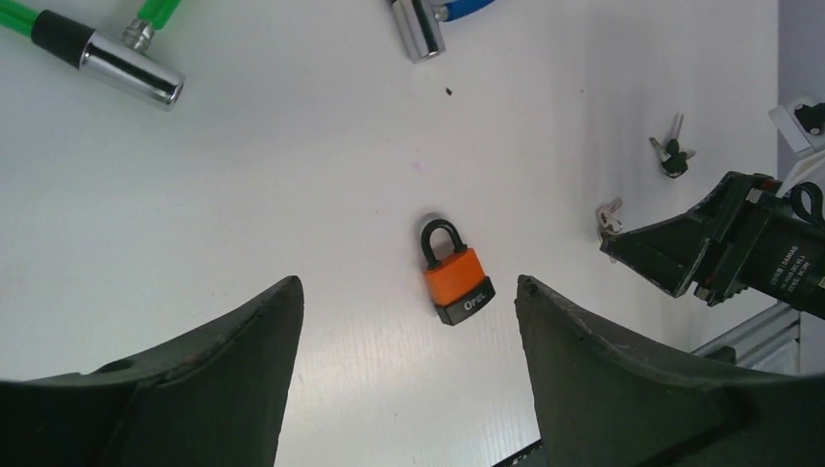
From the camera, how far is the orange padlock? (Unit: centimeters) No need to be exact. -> approximately 30 cm
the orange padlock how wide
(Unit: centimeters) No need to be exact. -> approximately 4 cm
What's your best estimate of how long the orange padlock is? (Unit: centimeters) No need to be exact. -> approximately 7 cm
